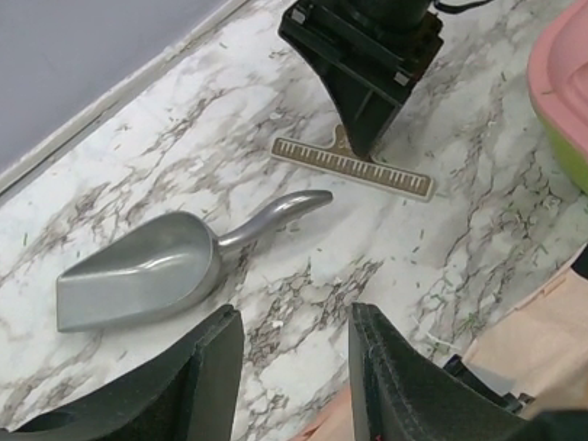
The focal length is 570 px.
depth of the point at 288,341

About 415 mm.

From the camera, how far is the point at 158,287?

About 467 mm.

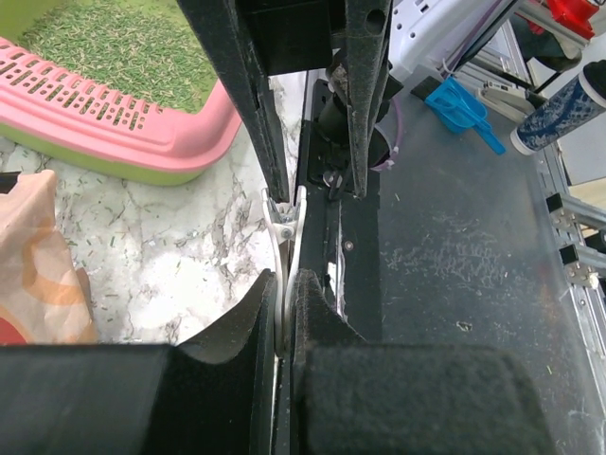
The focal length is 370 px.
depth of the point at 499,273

About 577 mm.

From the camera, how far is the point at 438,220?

About 571 mm.

